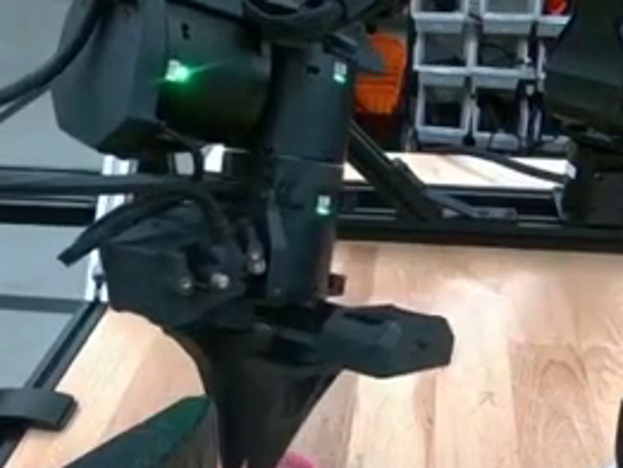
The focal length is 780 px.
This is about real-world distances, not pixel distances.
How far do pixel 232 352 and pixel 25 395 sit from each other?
17.4 centimetres

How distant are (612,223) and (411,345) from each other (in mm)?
356

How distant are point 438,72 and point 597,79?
67.79 inches

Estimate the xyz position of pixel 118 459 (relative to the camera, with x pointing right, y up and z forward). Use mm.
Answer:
(-21, -24, 81)

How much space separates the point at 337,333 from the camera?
0.307 meters

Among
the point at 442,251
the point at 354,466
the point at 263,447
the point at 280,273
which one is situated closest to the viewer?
the point at 280,273

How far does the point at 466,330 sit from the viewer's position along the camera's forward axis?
0.511 metres

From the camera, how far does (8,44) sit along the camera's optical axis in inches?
165.41

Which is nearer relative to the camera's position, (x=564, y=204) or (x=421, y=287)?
(x=421, y=287)

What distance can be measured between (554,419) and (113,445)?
1.280 feet

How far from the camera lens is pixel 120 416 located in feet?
1.463

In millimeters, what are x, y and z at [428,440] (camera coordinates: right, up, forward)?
(65, -115, 422)

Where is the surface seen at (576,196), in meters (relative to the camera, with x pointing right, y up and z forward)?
(0.209, 0.029, 0.606)

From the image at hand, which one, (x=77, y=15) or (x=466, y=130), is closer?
(x=77, y=15)

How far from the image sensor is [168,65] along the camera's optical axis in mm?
303

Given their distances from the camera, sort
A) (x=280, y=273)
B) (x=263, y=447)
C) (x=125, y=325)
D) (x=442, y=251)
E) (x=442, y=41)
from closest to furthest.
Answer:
(x=280, y=273), (x=263, y=447), (x=125, y=325), (x=442, y=251), (x=442, y=41)

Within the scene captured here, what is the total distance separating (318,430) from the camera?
0.431 metres

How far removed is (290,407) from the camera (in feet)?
1.151

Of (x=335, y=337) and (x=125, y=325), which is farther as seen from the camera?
(x=125, y=325)

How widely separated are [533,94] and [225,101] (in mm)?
1984

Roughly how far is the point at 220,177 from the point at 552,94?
0.319 metres

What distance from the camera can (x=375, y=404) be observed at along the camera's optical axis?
17.71 inches

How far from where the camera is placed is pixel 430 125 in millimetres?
2322
